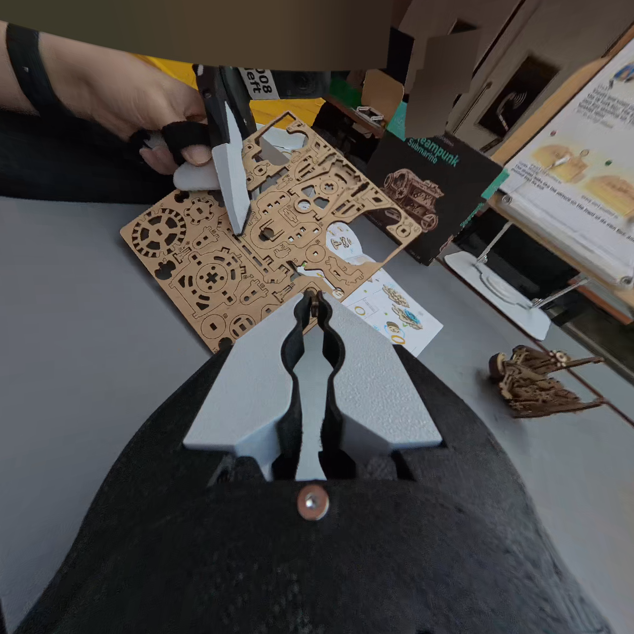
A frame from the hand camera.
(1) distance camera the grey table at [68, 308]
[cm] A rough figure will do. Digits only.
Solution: 17
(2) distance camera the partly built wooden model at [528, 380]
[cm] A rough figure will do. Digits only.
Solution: 27
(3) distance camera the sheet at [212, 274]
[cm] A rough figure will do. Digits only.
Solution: 20
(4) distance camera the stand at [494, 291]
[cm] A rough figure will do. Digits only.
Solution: 51
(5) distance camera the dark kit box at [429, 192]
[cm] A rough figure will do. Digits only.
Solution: 42
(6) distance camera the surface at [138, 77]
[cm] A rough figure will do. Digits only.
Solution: 20
